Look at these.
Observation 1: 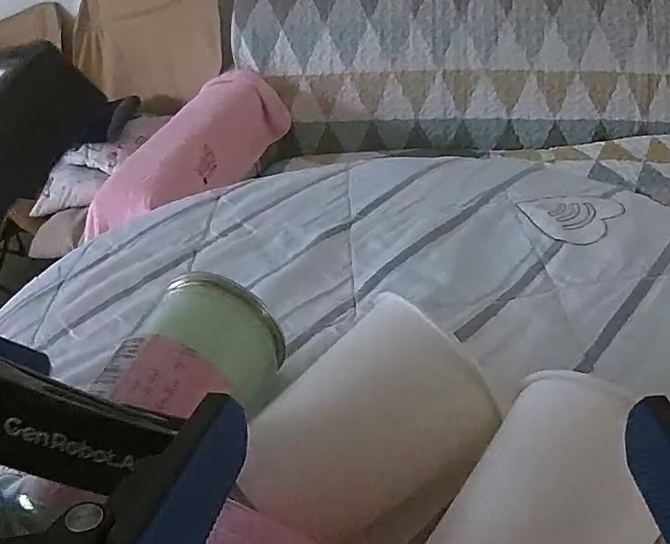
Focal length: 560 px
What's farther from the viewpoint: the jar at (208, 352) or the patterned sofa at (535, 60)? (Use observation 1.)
The patterned sofa.
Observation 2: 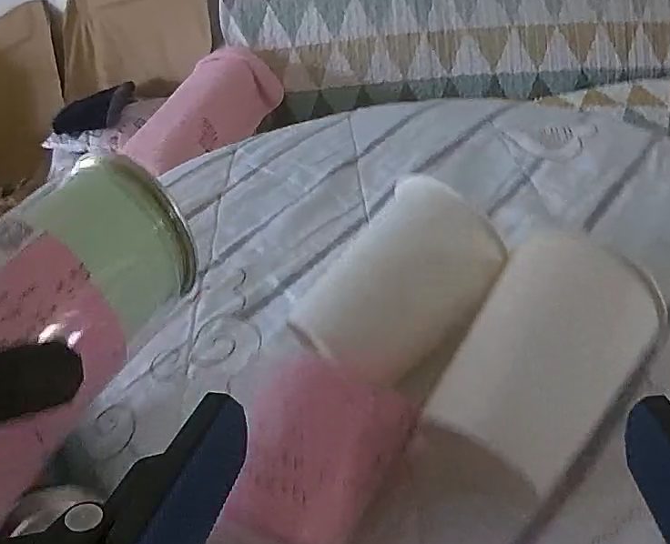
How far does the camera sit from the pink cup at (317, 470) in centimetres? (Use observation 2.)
17.6 centimeters.
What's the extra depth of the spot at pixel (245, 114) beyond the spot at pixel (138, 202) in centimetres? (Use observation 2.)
105.2 centimeters.
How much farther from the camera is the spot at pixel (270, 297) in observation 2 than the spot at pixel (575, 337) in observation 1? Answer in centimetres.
7.0 centimeters.
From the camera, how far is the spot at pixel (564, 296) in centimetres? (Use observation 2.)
18.4 centimeters.
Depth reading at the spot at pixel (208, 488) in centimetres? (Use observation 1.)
9.8 centimeters.
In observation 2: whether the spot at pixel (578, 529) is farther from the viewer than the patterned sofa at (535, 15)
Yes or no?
No.
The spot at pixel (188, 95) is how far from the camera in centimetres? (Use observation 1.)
143.6 centimeters.
